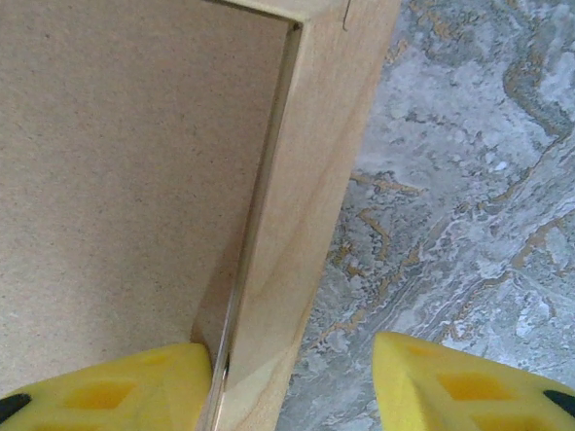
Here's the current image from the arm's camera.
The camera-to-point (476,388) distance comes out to 7.3 cm.
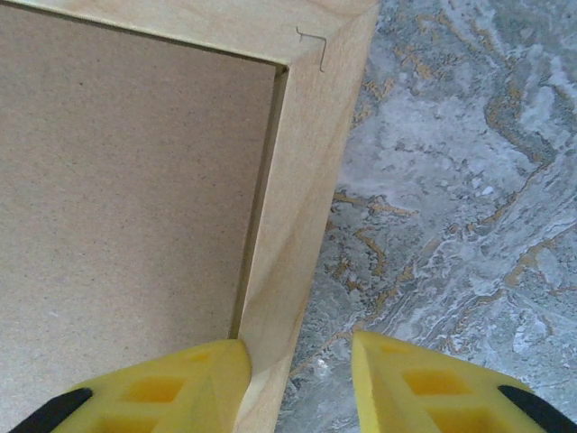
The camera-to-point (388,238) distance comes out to 9.9 cm.
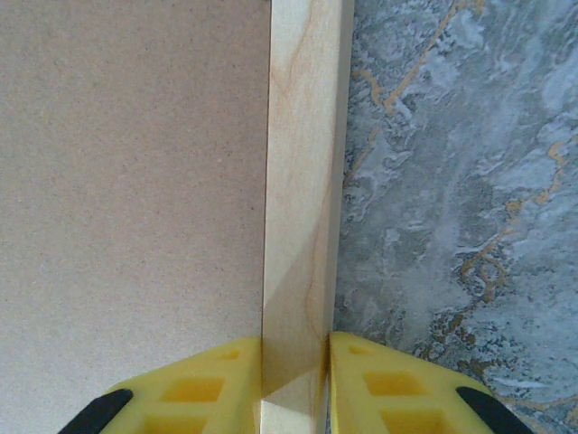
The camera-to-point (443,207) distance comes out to 8.3 cm.
